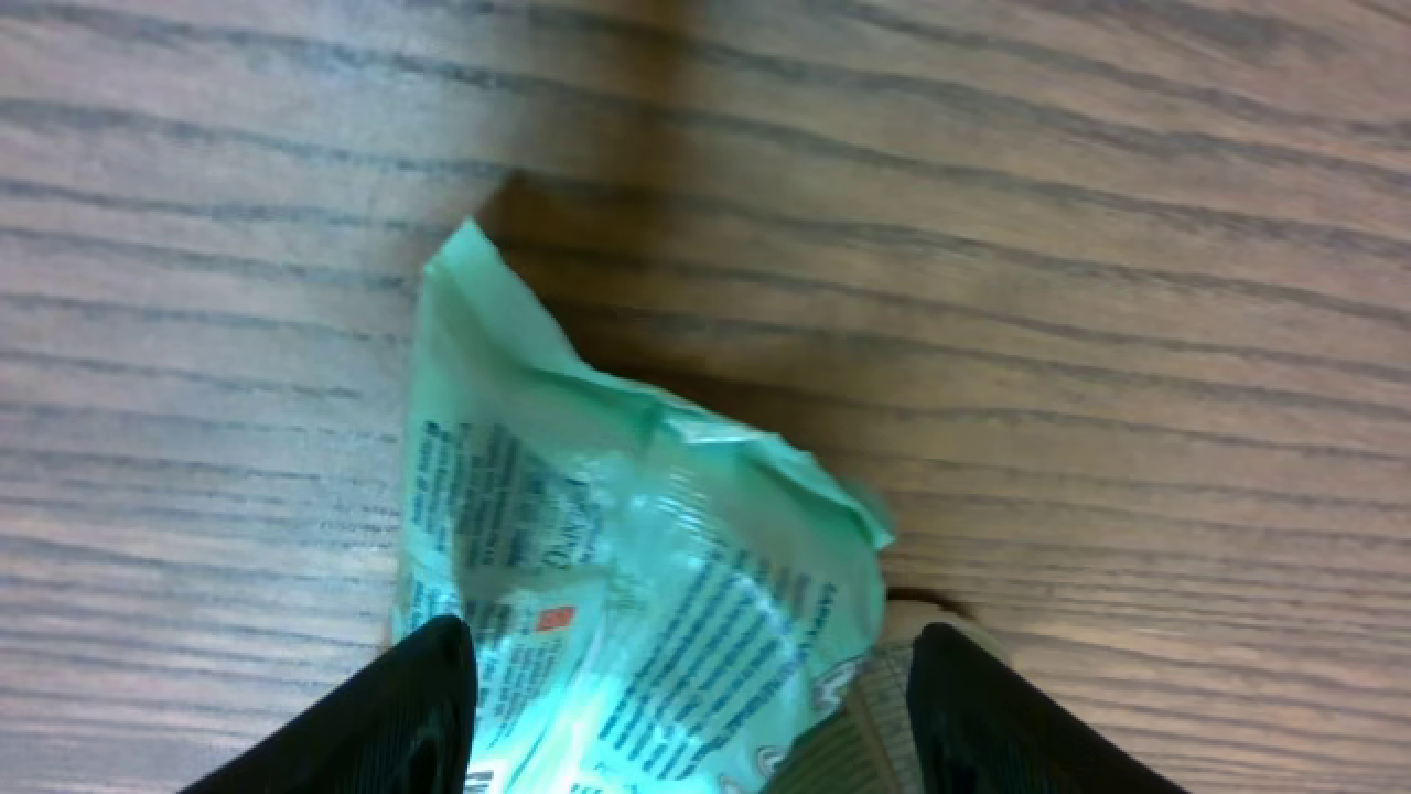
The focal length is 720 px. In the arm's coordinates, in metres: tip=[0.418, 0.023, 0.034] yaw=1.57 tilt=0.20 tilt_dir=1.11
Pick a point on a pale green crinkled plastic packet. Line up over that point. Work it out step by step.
Pale green crinkled plastic packet: at (644, 548)
Spot straight below the gripper: (687, 611)
Offset right in the image: about -0.006 m
Offset up in the image: about 0.007 m
Image right, in the arm's axes = (cos(yaw), sin(yaw)) = (cos(1.57), sin(1.57)) = (0.001, 1.000)
Image up, in the arm's axes = (-sin(yaw), cos(yaw)) = (-1.000, 0.001)
Move = offset right * image right + offset up * image up = -0.006 * (0.001, 1.000) + 0.007 * (-1.000, 0.001) = (-0.007, -0.006) m
Goal = tip + move = (0.418, 0.023) + (-0.007, -0.006) = (0.411, 0.017) m
Length of the move = sqrt((-0.007)^2 + (-0.006)^2) = 0.009 m
Lined up already (within 0.02 m)? 0.009 < 0.02, so yes
